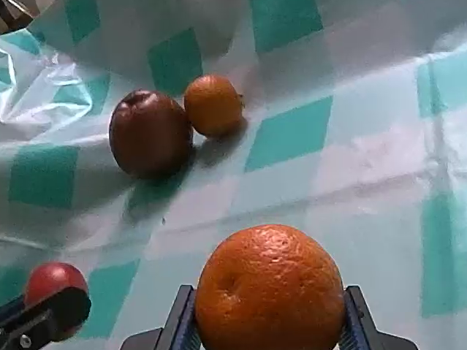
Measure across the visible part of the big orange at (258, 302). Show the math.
Actual size ≈ 3.6 cm
Edges: (195, 310), (343, 293)
Size in the image = √((343 - 195)² + (310 - 293)²) = 149 px
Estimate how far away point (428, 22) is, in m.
0.260
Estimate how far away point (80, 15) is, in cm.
43.7
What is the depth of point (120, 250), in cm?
29.2
